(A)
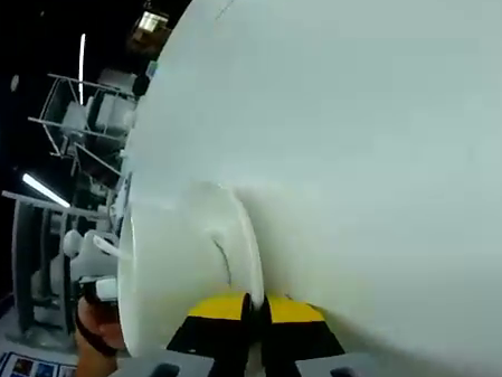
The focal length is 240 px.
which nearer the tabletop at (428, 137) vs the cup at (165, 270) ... the tabletop
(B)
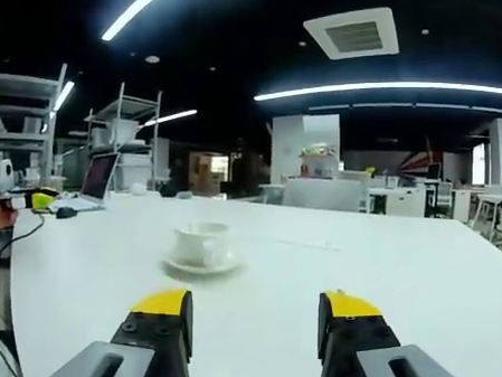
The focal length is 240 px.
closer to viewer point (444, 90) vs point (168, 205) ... point (168, 205)
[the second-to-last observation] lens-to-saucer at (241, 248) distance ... 13.2 cm
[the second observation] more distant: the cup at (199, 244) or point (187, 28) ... point (187, 28)
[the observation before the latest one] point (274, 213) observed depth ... 14.1 cm
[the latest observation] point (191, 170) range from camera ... 526.2 cm
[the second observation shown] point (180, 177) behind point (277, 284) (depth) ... 495.8 cm
